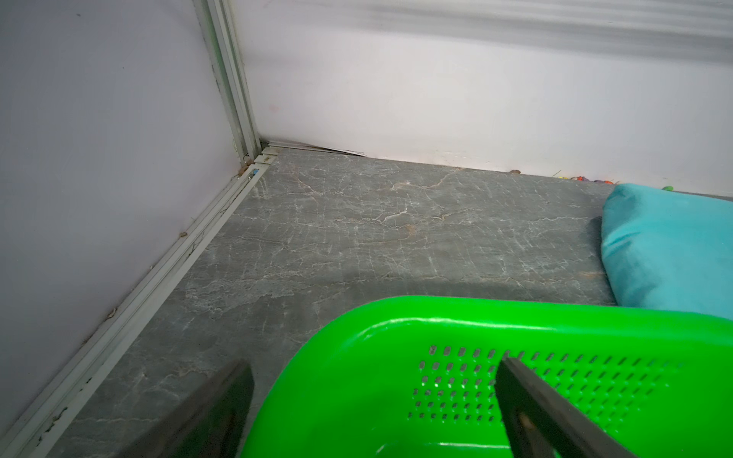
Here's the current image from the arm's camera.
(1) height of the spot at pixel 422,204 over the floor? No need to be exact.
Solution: 0 inches
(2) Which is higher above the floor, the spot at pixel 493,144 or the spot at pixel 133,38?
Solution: the spot at pixel 133,38
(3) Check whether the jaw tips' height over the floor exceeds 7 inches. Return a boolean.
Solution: false
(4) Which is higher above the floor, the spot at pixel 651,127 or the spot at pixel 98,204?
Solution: the spot at pixel 651,127
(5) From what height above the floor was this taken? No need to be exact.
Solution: 8 inches
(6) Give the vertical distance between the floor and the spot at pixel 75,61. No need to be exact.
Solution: 6 inches
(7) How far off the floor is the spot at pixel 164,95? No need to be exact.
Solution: 4 inches
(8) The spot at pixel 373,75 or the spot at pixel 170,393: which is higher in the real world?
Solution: the spot at pixel 373,75
